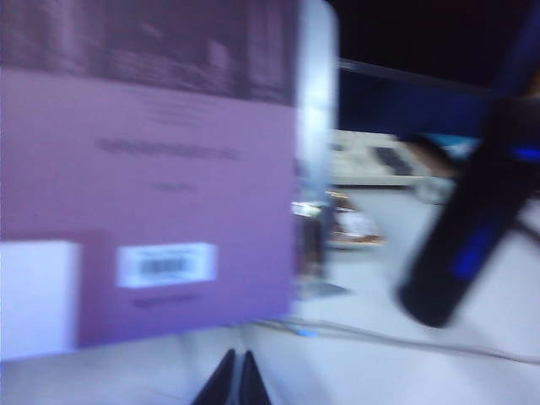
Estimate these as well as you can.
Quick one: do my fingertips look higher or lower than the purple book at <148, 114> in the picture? lower
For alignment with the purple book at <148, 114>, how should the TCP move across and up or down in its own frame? 5.0 cm to the left; 3.0 cm up
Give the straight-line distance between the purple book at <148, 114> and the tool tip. approximately 12.2 cm
